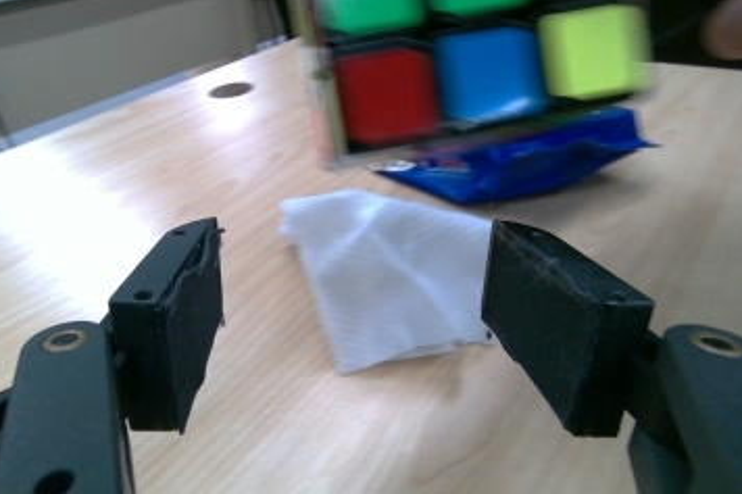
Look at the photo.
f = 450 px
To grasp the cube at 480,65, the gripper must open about 0.023 metres.
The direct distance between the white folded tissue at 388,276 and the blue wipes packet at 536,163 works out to 0.109 metres.
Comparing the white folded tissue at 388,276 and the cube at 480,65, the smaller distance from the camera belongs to the cube.
